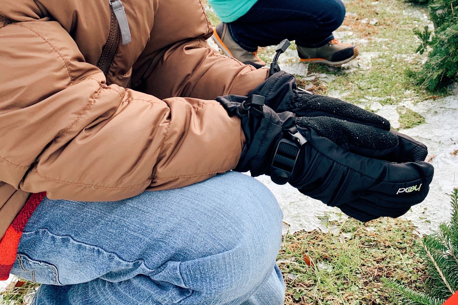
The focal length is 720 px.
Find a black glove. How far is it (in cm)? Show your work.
Position in the image: (330, 150)
Endpoints: (217, 99), (426, 194)
Size in pixels = sqrt((426 - 217)**2 + (194 - 99)**2) = 230 px
Real size ~ 24.5 cm
Depth = focal length * real size / size in pixels = 720 * 24.5 / 230 = 76.7 cm
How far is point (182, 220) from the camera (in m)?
0.701
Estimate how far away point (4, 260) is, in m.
0.690
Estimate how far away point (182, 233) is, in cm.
69.5
